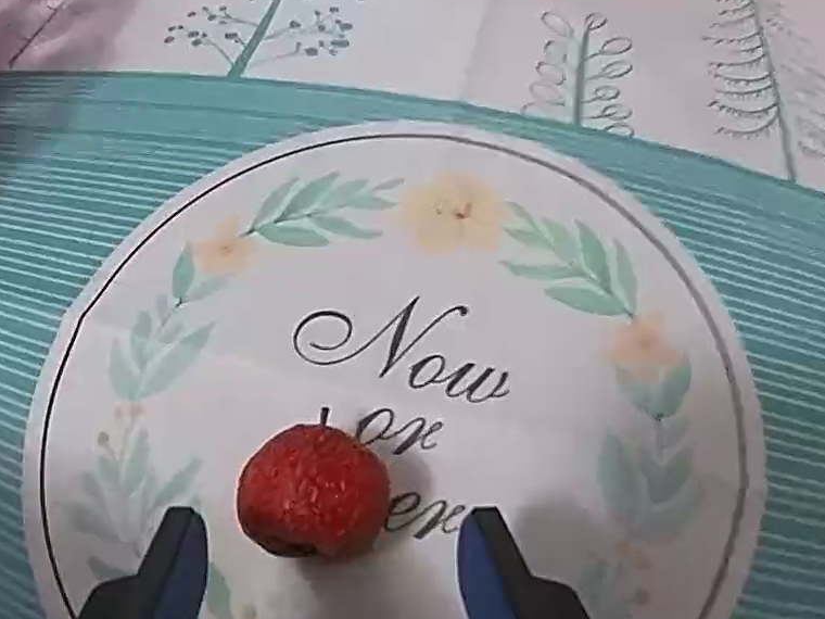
Width of the small red fruit seen at <314, 492> please.
Answer: 3.2 cm
What's the range from the camera to the small red fruit seen at <314, 492>?
Answer: 13.4 cm
